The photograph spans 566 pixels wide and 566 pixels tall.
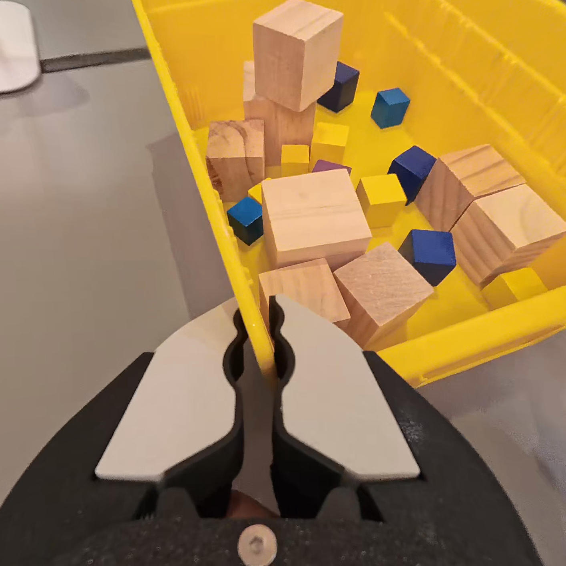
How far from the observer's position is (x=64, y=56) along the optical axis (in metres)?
0.346

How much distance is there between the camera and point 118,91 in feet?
1.074

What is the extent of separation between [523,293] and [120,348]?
0.245 metres

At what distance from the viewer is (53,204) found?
0.246 metres

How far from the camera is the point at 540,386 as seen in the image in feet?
0.707

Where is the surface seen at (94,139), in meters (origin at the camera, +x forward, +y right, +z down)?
(0.288, -0.166, -0.122)

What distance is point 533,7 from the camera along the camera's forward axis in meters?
0.214

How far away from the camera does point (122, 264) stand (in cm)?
22.5

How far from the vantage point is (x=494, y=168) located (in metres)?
0.221

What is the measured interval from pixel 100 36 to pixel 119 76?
0.076 metres

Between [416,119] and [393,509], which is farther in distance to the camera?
[416,119]

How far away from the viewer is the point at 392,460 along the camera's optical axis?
63mm

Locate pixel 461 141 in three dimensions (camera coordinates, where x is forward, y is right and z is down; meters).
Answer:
(0.263, 0.130, -0.101)

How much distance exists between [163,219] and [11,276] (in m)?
0.110

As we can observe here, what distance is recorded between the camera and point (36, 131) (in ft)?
0.935

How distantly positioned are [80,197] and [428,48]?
0.958 ft

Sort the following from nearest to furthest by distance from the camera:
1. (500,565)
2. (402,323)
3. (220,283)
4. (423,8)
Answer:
(500,565) < (402,323) < (220,283) < (423,8)

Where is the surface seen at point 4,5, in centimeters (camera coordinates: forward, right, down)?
(37.6, -30.9, -30.0)

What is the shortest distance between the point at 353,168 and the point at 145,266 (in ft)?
0.595

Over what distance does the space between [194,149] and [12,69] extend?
12.57 inches

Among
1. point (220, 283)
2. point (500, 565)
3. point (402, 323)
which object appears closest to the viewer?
point (500, 565)
